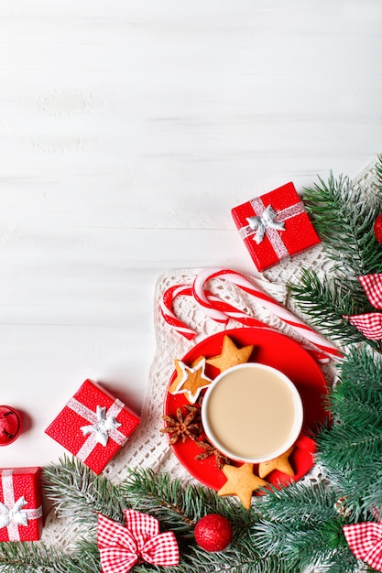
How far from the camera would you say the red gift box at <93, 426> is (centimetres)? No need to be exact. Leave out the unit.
79
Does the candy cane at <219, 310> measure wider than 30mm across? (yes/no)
Yes
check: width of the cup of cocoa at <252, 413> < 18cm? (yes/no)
Yes
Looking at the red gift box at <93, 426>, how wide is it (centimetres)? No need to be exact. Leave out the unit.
6
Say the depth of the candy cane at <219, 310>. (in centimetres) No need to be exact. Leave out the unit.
80
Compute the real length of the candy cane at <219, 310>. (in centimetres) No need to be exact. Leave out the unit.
15
